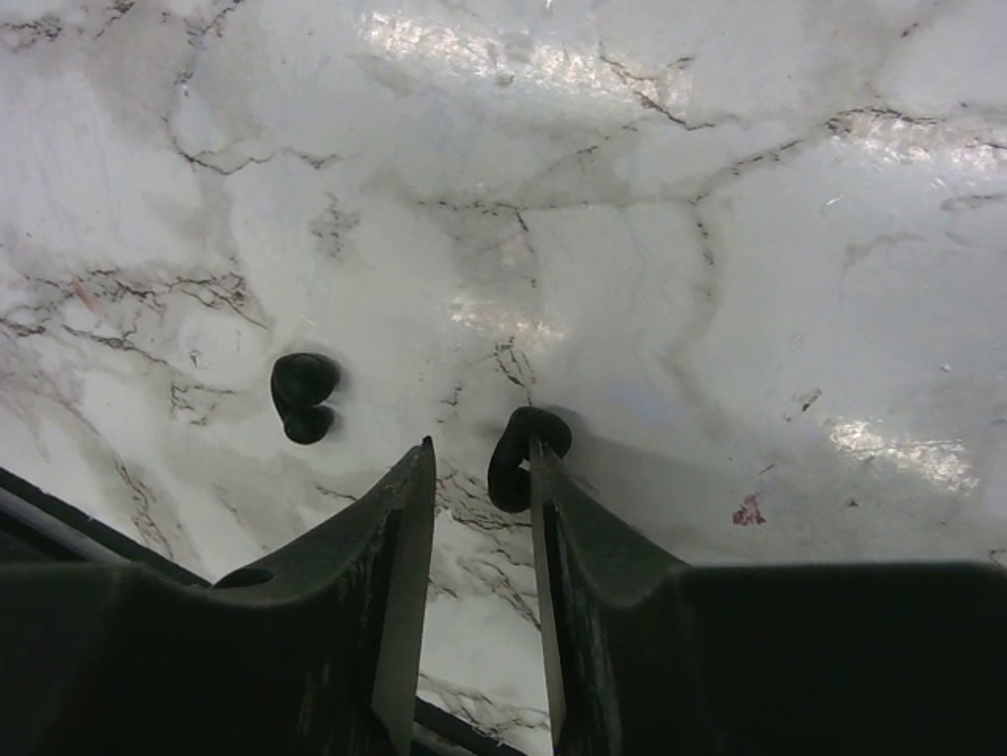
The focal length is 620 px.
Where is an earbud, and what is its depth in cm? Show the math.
Pixel: (302, 381)
Edge pixels: (305, 353), (305, 443)
Size in the image = 443 - 353 = 90 px
Physical size ~ 2.6 cm
Distance from the camera = focal length * physical size / size in the image = 620 * 2.6 / 90 = 17.9 cm
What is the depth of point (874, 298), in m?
0.13
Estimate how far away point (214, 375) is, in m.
0.20
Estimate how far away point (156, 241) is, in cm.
19.2
